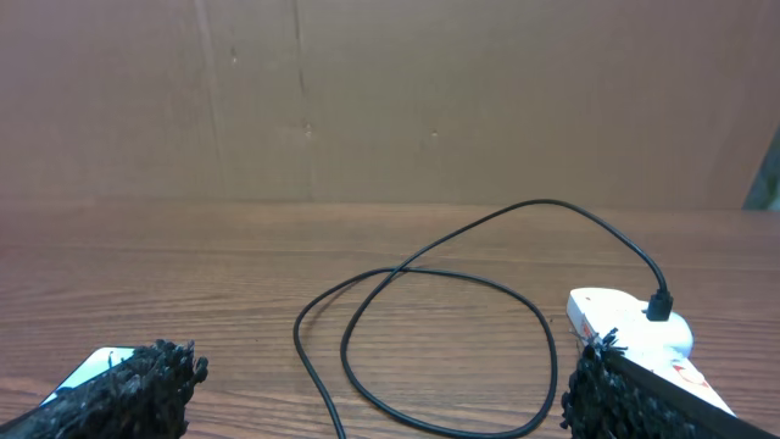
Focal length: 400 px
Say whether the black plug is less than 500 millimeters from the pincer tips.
yes
